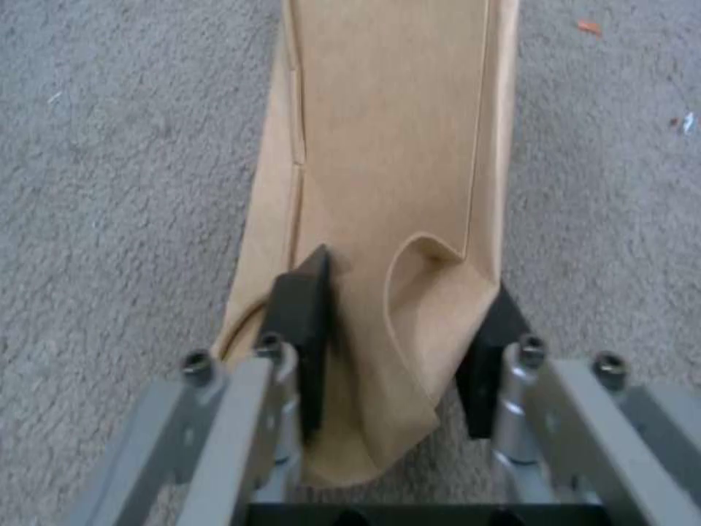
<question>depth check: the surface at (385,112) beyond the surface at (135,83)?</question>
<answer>no</answer>
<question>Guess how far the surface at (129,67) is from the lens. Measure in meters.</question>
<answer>The z-distance from the camera to the surface at (129,67) is 0.174 meters.</answer>
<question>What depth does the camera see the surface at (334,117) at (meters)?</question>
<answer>The photo places the surface at (334,117) at a depth of 0.138 meters.</answer>
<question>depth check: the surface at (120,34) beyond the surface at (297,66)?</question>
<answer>yes</answer>
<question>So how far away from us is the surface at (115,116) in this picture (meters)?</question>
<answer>The range from the camera to the surface at (115,116) is 0.164 meters.</answer>
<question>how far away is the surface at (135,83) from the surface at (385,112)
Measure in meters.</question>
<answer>Going straight from the surface at (385,112) to the surface at (135,83) covers 0.126 meters.</answer>
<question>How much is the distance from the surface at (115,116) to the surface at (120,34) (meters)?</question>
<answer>The surface at (115,116) and the surface at (120,34) sit about 0.040 meters from each other.</answer>
